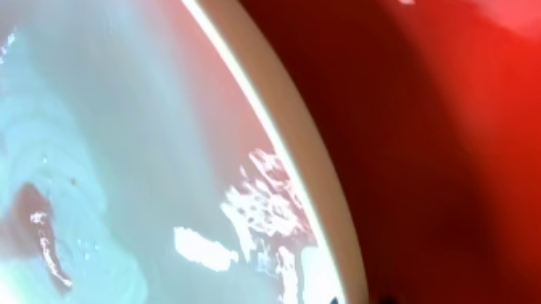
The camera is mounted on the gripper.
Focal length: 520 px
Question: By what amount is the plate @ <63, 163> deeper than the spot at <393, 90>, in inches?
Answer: ~2.3 inches.

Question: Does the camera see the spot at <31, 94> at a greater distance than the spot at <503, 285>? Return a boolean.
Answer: True

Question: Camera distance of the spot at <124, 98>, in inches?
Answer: ~4.7 inches.

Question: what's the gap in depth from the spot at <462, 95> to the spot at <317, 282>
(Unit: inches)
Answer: ~1.1 inches.

